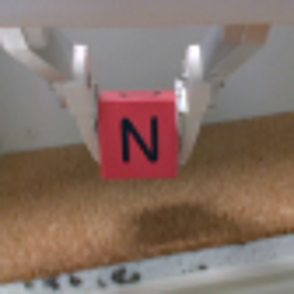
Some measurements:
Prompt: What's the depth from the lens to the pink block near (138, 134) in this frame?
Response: 168 mm

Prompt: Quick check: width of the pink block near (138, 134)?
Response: 35 mm

